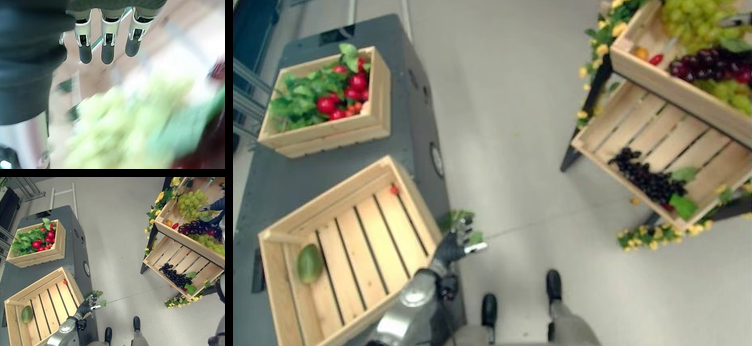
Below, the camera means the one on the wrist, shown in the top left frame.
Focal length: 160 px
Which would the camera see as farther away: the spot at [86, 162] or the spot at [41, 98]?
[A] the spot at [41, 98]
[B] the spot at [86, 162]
B
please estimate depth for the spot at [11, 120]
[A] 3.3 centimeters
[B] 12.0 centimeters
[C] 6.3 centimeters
C
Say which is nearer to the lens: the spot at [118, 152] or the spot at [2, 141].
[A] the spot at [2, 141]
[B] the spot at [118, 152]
A
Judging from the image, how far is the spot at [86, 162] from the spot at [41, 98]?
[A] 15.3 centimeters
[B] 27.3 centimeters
A
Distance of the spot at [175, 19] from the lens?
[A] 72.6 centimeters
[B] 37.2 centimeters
B
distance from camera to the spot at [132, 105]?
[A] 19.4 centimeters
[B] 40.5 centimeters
A
